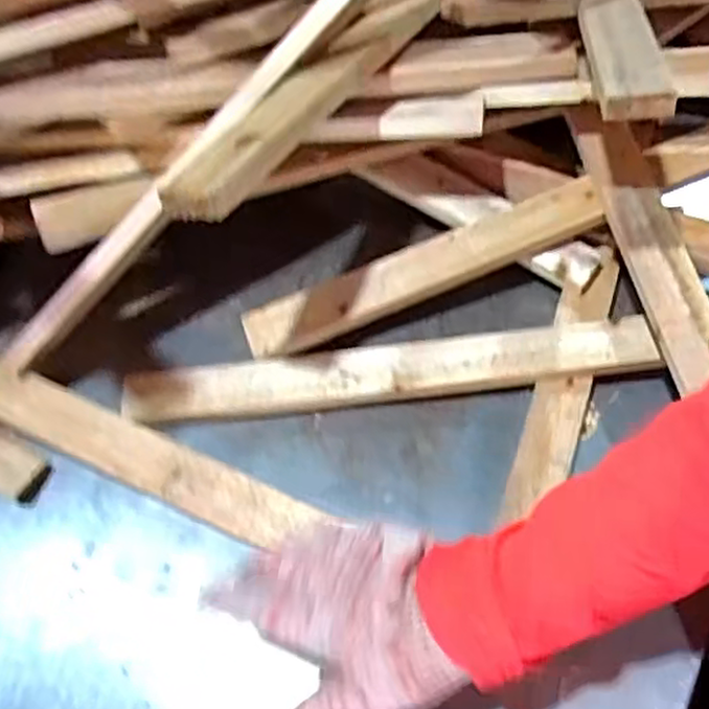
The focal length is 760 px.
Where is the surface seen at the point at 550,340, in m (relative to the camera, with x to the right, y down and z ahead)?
(0.144, -0.010, 0.548)

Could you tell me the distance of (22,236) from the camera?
632 millimetres

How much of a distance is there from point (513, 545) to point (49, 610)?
329 millimetres

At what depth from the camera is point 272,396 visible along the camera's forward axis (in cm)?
56.4

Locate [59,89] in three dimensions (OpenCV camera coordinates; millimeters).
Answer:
(-200, -179, 559)

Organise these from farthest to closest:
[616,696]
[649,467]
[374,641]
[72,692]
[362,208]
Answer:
1. [362,208]
2. [72,692]
3. [616,696]
4. [374,641]
5. [649,467]

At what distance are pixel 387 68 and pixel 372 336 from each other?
0.194 metres

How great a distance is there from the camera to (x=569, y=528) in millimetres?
361

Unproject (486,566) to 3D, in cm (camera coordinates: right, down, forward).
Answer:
(6.9, 11.1, 38.5)

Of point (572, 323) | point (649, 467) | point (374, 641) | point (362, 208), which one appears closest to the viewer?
point (649, 467)

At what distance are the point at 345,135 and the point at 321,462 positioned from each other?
0.788ft

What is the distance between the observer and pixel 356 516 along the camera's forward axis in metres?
0.532

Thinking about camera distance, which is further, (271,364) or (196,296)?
(196,296)

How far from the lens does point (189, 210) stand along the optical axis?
1.406 ft

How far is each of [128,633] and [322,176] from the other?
373 mm

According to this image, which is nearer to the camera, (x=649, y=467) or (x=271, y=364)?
(x=649, y=467)

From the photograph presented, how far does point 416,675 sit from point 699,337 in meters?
0.291

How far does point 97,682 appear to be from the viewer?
0.497 metres

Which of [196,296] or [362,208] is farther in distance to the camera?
[362,208]

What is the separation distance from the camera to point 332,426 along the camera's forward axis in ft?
1.881

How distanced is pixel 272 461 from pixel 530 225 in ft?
0.866

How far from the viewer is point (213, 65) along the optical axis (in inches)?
22.68

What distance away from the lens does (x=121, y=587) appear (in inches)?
20.58
